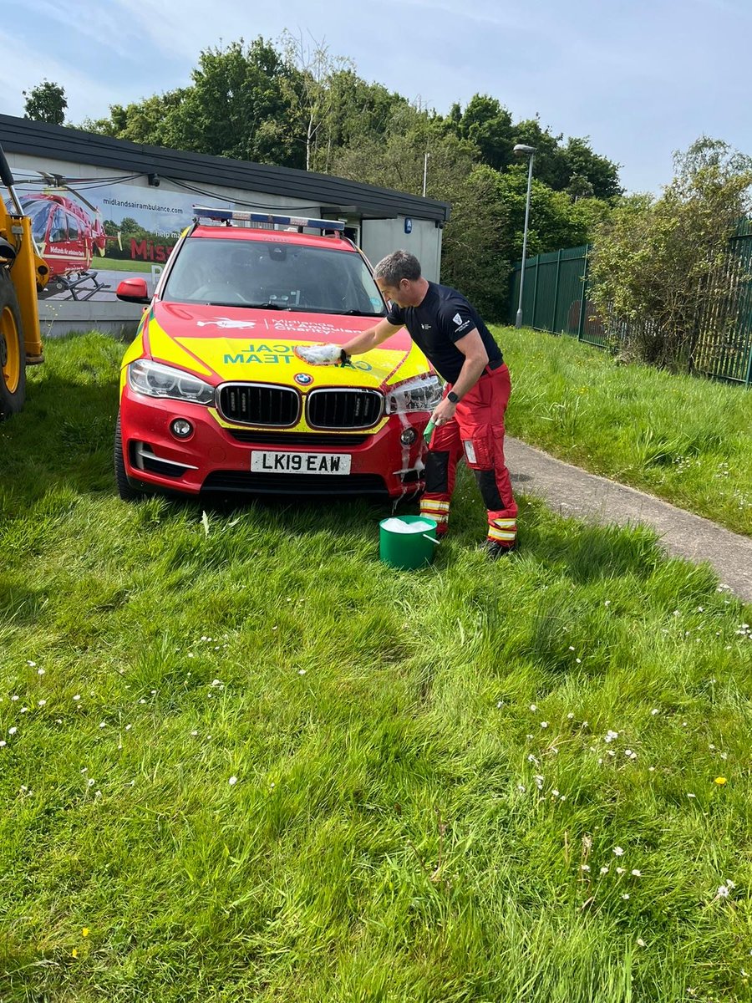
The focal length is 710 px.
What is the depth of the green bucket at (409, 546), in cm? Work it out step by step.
Endpoints: (378, 543), (439, 543)
True size ≈ 32.5 cm
Apparent size = 439 − 378 = 61 px
Distance from the camera = focal length × true size / apparent size = 710 × 32.5 / 61 = 378.3 cm
